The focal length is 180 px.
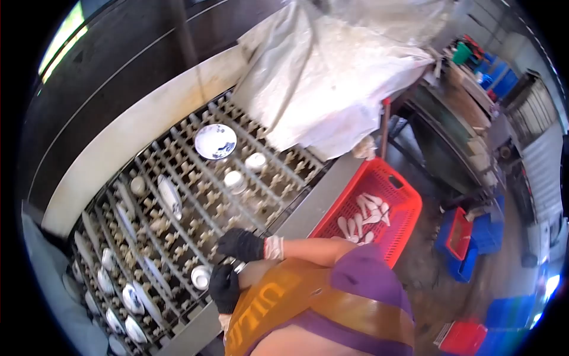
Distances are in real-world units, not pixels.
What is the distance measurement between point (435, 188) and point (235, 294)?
90.56 inches

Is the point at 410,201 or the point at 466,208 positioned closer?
the point at 410,201

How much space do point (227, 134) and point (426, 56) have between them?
2.714ft

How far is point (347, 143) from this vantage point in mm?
613

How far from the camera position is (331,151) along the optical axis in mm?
643

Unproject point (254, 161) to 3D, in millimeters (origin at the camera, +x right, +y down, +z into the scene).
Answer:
(-152, -52, 637)

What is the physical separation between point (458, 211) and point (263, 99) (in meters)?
2.25

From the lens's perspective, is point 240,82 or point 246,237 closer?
point 246,237

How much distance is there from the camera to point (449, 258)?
1.32m

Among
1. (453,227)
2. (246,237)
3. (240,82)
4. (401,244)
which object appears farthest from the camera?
(453,227)

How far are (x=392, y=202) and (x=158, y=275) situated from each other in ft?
3.38

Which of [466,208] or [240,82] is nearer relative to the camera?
[240,82]

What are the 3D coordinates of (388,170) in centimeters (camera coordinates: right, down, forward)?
(44.2, -2.8, 80.6)

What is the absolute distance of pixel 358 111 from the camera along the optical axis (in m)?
0.49

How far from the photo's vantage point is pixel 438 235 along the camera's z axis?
1.48 metres

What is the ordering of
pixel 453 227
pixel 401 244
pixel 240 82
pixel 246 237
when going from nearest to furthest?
pixel 246 237 < pixel 401 244 < pixel 240 82 < pixel 453 227

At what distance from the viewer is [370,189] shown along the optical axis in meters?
0.89

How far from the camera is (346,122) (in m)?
0.54

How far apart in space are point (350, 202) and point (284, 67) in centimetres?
70.4

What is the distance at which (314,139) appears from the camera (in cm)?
61.2

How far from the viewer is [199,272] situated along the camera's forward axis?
1.347ft

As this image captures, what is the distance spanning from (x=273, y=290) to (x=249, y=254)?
0.557 feet

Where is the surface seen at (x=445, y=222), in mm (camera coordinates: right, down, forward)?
(1688, 522, 1524)
